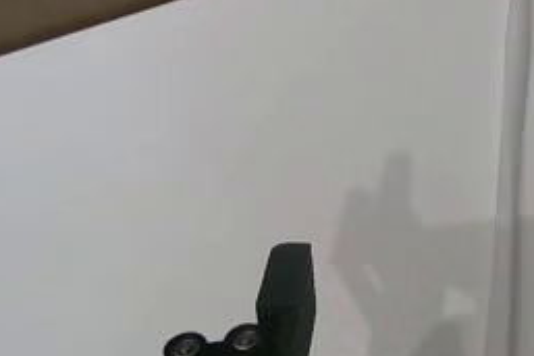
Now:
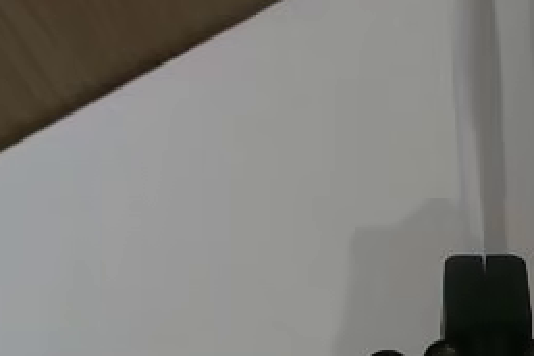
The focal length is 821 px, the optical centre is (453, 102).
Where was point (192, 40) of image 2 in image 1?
out of view
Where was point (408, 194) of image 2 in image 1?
[496, 106]
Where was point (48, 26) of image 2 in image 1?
out of view
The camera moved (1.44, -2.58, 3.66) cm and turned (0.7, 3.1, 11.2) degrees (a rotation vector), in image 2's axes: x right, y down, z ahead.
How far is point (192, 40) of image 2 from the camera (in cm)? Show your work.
Same point in image 1: out of view, so can't triangulate
Depth by eye ≈ 33.3 cm
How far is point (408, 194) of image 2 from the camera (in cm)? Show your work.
Same point in image 1: (496, 106)
Lens distortion: small
With the camera's turn undone = (496, 106) rotated by (-0.7, -3.1, -11.2) degrees = (453, 112)
Parallax in y = 112 - 194 = -82 px
Pixels from centre = 112 - 102 = 10 px
Depth = (focal length · move down - pixels from centre · move ahead) / parallax = (821 · (-2.58) - 10 · 3.66) / (-82) = (-2118.18 - 36.6) / (-82) = -2154.78 / (-82) = 26.3 cm
